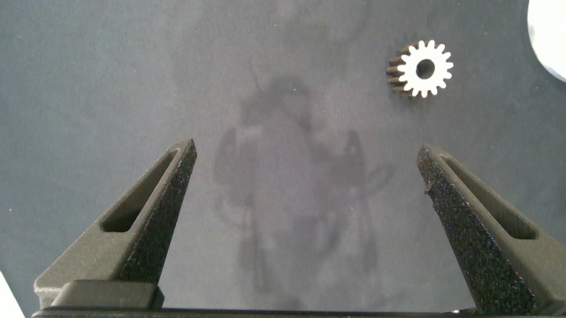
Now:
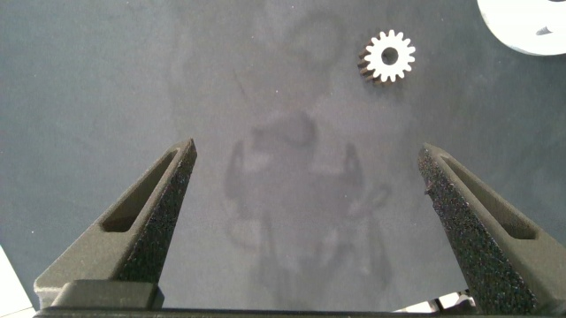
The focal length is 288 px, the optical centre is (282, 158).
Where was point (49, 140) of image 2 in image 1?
[34, 112]
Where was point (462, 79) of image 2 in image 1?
[494, 101]
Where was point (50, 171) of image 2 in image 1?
[33, 147]
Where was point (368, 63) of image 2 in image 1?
[400, 73]
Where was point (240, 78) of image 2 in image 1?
[256, 69]
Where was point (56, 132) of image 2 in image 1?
[42, 105]
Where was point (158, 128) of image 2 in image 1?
[159, 114]
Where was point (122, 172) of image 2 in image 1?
[114, 157]
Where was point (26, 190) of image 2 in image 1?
[4, 164]
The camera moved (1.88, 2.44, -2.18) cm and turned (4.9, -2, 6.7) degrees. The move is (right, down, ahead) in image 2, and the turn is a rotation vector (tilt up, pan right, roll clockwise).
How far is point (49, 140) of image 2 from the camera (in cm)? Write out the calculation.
Match in image 1: (34, 112)
Lens distortion: small
Corrected for the turn = (34, 112) rotated by (-4.9, 2, -6.7) degrees = (50, 165)
Shift in y = 165 - 140 = 25 px
Pixels from centre = 165 - 158 = 7 px
Depth = (focal length × move down - pixels from centre × move ahead) / shift = (288 × 2.44 - 7 × (-2.18)) / 25 = (702.72 - (-15.26)) / 25 = 717.98 / 25 = 28.7 cm
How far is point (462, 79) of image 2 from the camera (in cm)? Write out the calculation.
Match in image 1: (494, 101)
Lens distortion: small
Corrected for the turn = (494, 101) rotated by (-4.9, 2, -6.7) degrees = (499, 100)
Shift in x = 499 - 462 = 37 px
Pixels from centre = 499 - 282 = 217 px
Depth = (focal length × move right - pixels from centre × move ahead) / shift = (288 × 1.88 - 217 × (-2.18)) / 37 = (541.44 - (-473.06)) / 37 = 1014.5 / 37 = 27.4 cm
